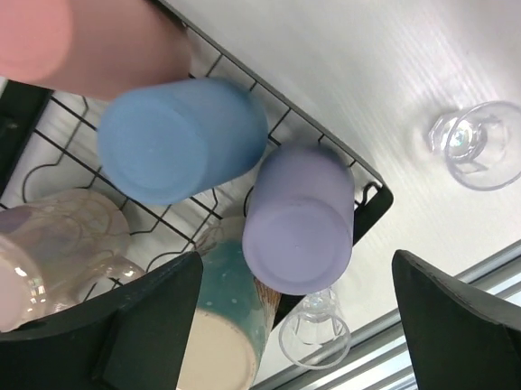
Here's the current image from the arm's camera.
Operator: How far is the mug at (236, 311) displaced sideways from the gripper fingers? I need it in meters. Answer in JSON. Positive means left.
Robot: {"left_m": 0.035}
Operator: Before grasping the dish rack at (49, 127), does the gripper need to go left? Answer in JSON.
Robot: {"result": true}
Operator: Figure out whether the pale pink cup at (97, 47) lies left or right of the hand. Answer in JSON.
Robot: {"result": "left"}
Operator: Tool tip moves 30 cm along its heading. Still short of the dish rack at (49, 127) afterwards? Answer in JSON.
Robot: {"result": false}
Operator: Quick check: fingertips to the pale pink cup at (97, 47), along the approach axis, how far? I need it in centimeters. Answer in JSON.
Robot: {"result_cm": 10.7}
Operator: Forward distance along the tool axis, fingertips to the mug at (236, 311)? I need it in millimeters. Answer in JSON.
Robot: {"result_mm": 10}
